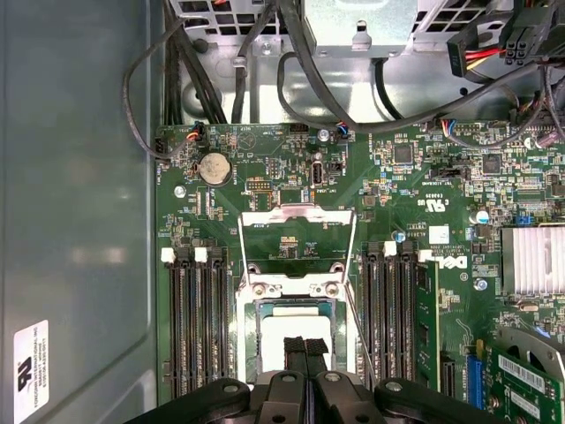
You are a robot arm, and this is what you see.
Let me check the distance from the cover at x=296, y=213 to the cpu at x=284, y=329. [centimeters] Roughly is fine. Best guess: 7 cm.
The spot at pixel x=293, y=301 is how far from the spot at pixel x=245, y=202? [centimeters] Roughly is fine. About 7 cm, straight-line.
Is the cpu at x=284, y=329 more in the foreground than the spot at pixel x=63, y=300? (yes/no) No
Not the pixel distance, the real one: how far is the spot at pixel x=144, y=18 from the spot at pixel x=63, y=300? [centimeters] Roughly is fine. They're about 18 cm apart.
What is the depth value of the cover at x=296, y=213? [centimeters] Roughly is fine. Approximately 23 cm.
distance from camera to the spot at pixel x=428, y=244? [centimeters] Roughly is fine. Close to 23 cm.
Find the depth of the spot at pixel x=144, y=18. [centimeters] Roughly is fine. About 22 cm from the camera.
